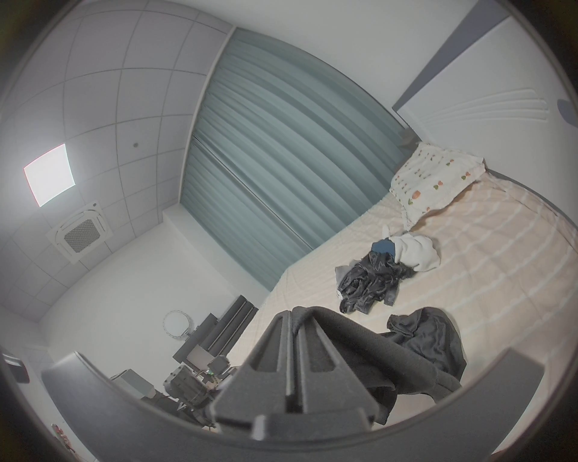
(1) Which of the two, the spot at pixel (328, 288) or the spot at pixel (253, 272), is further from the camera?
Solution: The spot at pixel (253, 272).
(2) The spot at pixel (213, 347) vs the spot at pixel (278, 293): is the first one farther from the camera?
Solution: Yes.
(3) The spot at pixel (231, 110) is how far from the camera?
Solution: 1.59 m.
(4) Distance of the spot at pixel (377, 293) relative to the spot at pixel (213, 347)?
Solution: 2.77 m.
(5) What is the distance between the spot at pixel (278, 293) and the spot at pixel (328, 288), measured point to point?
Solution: 0.83 m.
